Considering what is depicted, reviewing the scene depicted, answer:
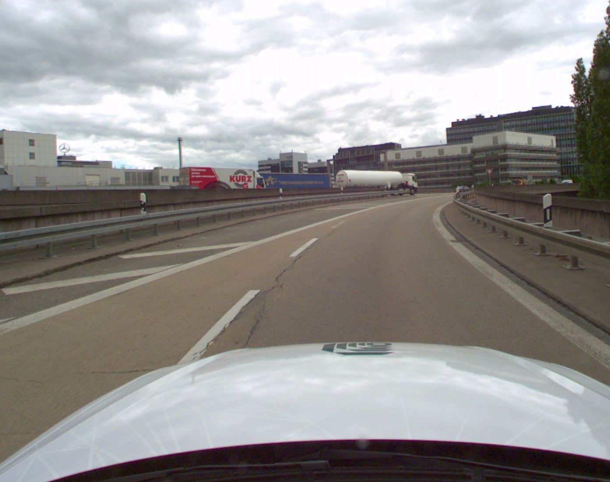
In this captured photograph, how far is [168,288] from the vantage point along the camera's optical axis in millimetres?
6740

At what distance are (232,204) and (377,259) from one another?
10.1m

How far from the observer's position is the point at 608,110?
27627mm

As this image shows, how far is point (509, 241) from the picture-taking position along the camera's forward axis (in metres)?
9.66

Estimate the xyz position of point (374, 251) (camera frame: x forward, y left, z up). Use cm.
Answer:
(978, -163, -22)

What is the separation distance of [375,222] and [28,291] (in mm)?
12277

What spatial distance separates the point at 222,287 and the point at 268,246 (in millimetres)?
4240

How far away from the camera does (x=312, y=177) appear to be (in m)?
67.0

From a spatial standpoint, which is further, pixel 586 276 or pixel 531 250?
pixel 531 250

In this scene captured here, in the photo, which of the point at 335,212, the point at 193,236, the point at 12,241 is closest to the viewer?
the point at 12,241

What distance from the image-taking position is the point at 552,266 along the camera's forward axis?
6825 millimetres

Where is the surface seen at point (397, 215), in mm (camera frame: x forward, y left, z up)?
(20634, -4629, 1254)

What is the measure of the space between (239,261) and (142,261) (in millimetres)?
1971

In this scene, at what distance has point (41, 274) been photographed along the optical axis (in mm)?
7936

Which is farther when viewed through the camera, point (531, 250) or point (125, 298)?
point (531, 250)

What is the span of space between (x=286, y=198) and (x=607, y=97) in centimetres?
2521

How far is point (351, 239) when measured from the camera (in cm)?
1180

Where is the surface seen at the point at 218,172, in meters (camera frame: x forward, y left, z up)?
(45.62, 8.88, 7.26)

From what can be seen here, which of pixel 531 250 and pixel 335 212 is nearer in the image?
pixel 531 250

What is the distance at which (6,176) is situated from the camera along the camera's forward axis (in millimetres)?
77837

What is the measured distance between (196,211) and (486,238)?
936 centimetres

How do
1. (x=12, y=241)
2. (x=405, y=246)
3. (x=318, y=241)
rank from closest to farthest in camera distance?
(x=12, y=241), (x=405, y=246), (x=318, y=241)

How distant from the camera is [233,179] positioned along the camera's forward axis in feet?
153
